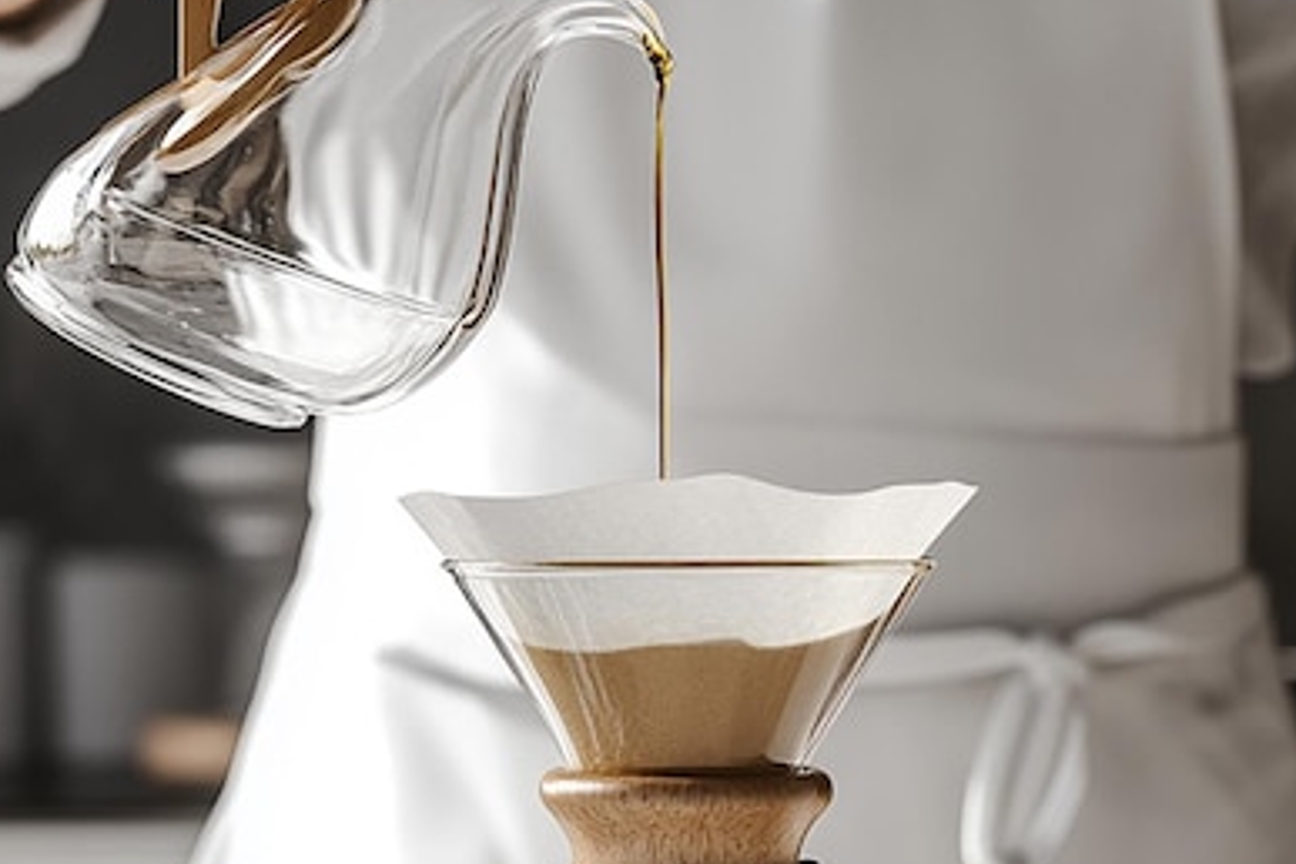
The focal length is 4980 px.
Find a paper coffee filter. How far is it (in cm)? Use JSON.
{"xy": [704, 540], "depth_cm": 124.6}
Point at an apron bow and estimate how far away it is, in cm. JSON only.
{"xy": [1026, 728], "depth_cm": 188.6}
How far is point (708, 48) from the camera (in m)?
1.955
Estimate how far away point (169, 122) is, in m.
1.368
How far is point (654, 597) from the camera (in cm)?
122.8
